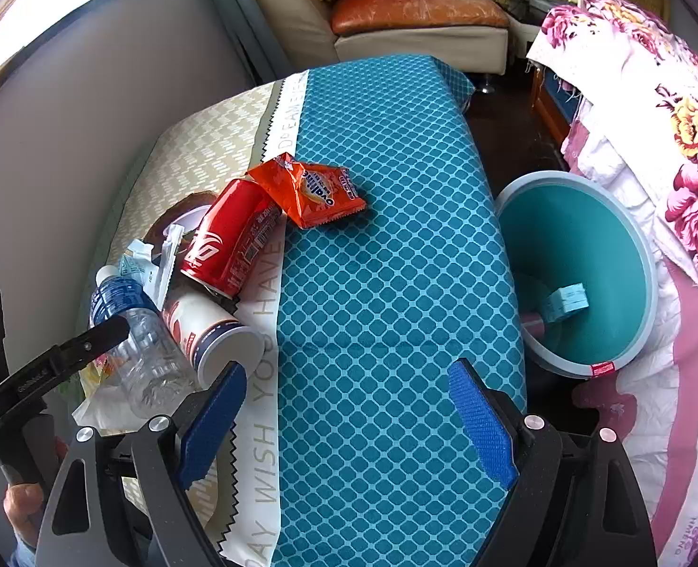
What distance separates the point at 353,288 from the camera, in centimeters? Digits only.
22.0
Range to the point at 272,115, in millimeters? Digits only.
344
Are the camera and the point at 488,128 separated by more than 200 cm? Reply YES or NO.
NO
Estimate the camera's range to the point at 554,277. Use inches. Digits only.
15.9
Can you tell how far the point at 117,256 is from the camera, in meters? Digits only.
0.337
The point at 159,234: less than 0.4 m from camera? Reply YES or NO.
YES
